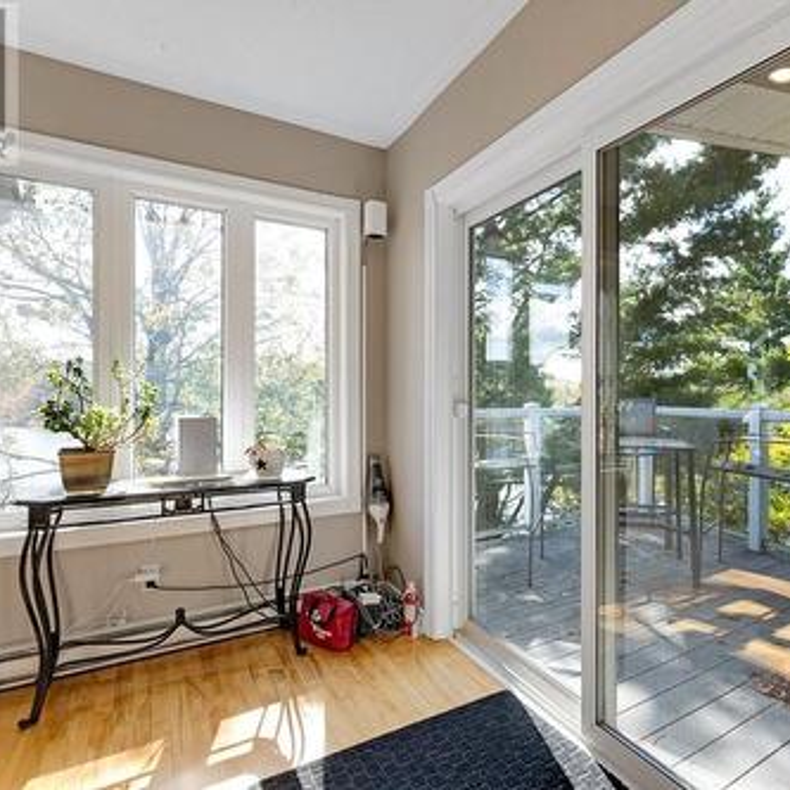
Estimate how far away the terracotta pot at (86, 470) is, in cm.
205.1
